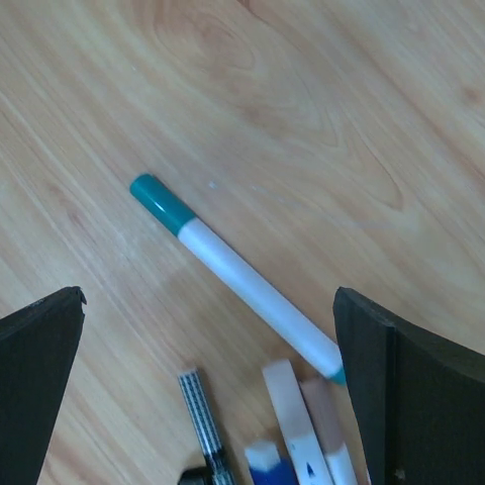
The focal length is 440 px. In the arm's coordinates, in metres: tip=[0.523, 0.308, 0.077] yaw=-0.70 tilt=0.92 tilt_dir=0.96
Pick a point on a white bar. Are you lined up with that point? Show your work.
White bar: at (238, 275)
Where the gripper would land if it went straight down: (222, 289)
Error right in the image ≈ 0.008 m
Error up in the image ≈ 0.006 m
Image right, in the arm's axes = (cos(yaw), sin(yaw)) = (cos(-0.70), sin(-0.70)) = (0.765, -0.644)
Image up, in the arm's axes = (-sin(yaw), cos(yaw)) = (0.644, 0.765)
Move = error right × image right + error up × image up = 0.008 × (0.765, -0.644) + 0.006 × (0.644, 0.765) = (0.010, -0.001) m
New position = tip + move = (0.523, 0.308) + (0.010, -0.001) = (0.533, 0.307) m
Length of the move = √(0.010² + (-0.001)²) = 0.010 m
Lined up (within 0.02 m)? 0.010 < 0.02, so yes
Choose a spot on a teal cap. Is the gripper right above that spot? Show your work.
Teal cap: at (149, 191)
Where the gripper would land if it went straight down: (222, 289)
Error right in the image ≈ -0.032 m
Error up in the image ≈ 0.042 m
Image right, in the arm's axes = (cos(yaw), sin(yaw)) = (cos(-0.70), sin(-0.70)) = (0.765, -0.644)
Image up, in the arm's axes = (-sin(yaw), cos(yaw)) = (0.644, 0.765)
Move = error right × image right + error up × image up = -0.032 × (0.765, -0.644) + 0.042 × (0.644, 0.765) = (0.003, 0.053) m
New position = tip + move = (0.523, 0.308) + (0.003, 0.053) = (0.526, 0.361) m
Length of the move = √(0.003² + 0.053²) = 0.053 m
Lined up (within 0.02 m)? 0.053 ≥ 0.02, so no
